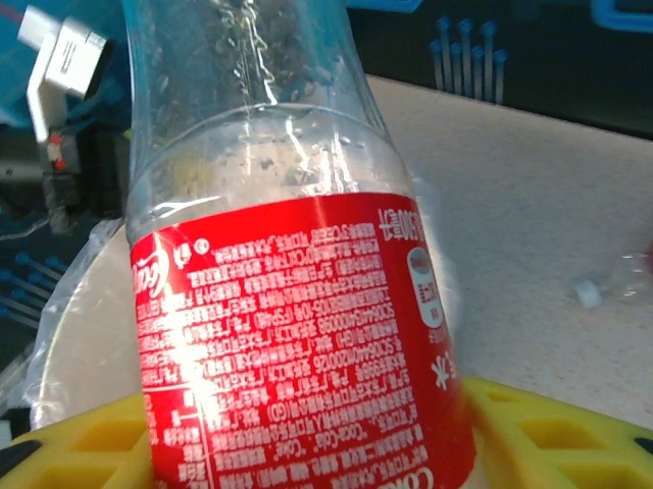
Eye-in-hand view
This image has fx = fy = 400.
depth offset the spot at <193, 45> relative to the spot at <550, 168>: -472 mm.
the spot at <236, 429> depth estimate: 56 mm.
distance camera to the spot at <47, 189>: 247 mm.
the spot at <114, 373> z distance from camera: 284 mm.
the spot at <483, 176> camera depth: 580 mm.
